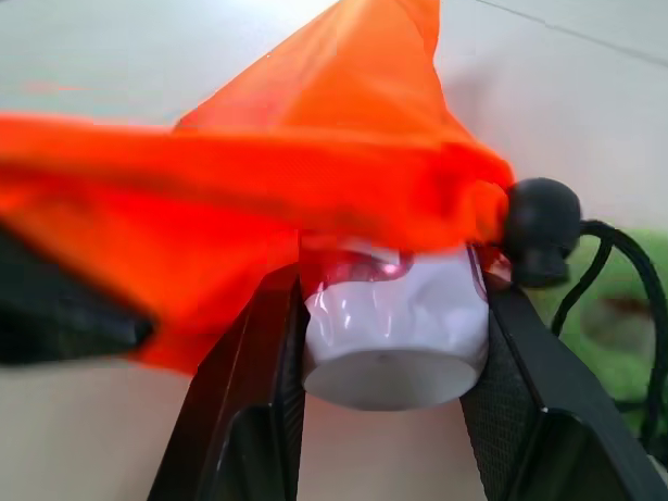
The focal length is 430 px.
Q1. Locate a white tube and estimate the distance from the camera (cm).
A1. (394, 329), 6.3 cm

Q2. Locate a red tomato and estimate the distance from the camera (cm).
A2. I can't find the red tomato in this picture.

